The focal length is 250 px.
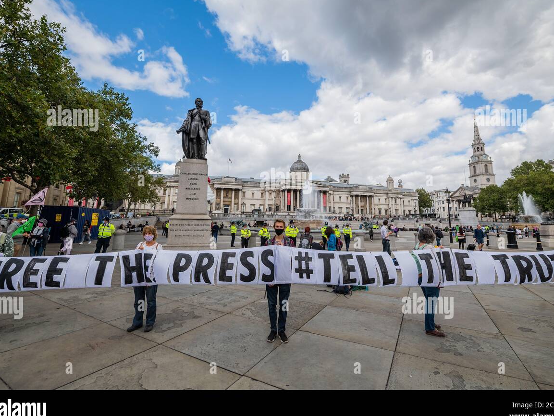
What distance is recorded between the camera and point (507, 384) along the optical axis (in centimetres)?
295

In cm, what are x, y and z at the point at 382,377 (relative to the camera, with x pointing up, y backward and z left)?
(-211, -309, -132)

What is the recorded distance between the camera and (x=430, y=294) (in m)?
4.67

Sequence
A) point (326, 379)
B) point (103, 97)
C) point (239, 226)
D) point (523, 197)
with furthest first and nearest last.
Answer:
point (523, 197), point (239, 226), point (103, 97), point (326, 379)

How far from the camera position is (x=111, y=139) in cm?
2629

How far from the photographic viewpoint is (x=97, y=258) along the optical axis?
5.21 meters

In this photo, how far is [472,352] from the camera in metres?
3.78

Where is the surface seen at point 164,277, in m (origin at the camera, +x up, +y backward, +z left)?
(-1.34, -4.93, 2.18)

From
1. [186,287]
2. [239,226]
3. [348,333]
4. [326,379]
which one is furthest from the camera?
[239,226]

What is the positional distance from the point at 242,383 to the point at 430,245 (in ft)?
14.2

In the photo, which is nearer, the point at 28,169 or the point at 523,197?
the point at 28,169

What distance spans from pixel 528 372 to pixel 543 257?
3.59m

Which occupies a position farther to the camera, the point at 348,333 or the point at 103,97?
the point at 103,97

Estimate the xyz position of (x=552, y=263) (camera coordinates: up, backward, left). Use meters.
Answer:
(-1.21, -5.27, -6.08)

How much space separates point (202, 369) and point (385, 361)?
251 cm

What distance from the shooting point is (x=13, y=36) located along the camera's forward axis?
52.0ft

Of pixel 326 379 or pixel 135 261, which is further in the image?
pixel 135 261

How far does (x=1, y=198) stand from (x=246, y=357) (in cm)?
4663

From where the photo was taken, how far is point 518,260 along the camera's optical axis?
5.42 meters

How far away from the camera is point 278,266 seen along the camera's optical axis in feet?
15.1

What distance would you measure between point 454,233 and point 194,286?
34.2m

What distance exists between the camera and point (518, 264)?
534 centimetres

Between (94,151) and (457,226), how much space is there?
46975 millimetres
